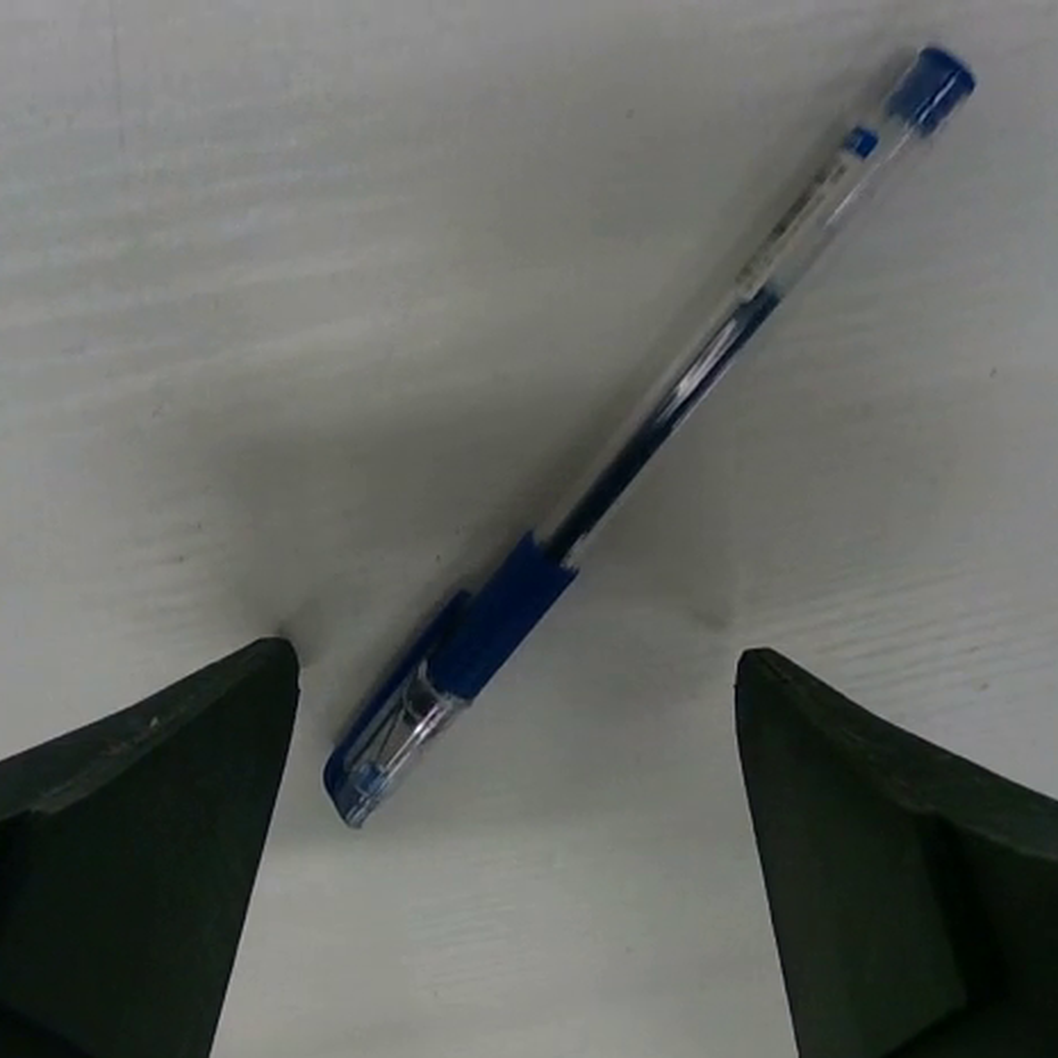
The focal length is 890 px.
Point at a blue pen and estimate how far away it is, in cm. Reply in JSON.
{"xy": [453, 658], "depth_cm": 14.3}
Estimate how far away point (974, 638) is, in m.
0.159
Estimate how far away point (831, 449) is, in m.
0.137
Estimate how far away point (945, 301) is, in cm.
12.7
